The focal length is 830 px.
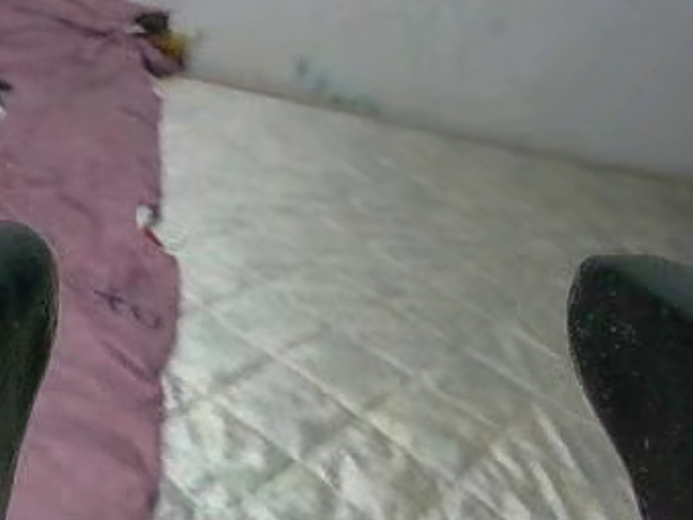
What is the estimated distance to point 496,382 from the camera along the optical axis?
0.877 m

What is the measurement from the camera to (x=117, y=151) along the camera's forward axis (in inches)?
39.29

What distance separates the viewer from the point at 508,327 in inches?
38.71

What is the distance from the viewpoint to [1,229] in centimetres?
9.3

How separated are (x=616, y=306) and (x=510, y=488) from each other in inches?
26.92

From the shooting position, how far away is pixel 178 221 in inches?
37.48

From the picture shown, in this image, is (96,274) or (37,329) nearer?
(37,329)

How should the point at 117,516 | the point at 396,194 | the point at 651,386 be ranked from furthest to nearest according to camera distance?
the point at 396,194, the point at 117,516, the point at 651,386

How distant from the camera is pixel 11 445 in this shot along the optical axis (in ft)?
0.282

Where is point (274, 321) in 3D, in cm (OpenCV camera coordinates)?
(-7.4, 6.2, 84.3)

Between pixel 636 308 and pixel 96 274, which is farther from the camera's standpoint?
pixel 96 274

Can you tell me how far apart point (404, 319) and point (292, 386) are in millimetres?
206

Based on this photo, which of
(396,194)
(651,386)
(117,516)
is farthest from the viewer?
(396,194)

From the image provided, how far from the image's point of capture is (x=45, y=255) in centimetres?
9.6

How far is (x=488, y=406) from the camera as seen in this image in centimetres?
83.3

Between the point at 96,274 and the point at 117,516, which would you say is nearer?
the point at 117,516

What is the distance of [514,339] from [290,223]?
29.9 centimetres

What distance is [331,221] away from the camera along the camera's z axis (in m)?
1.077

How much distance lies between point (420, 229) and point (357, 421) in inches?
17.16

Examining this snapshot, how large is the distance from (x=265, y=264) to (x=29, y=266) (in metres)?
0.845

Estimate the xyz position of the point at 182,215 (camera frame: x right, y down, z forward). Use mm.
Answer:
(-194, -53, 965)

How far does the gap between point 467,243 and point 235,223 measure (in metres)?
0.333

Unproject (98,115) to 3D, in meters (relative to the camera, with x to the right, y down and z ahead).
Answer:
(-0.330, -0.192, 1.074)
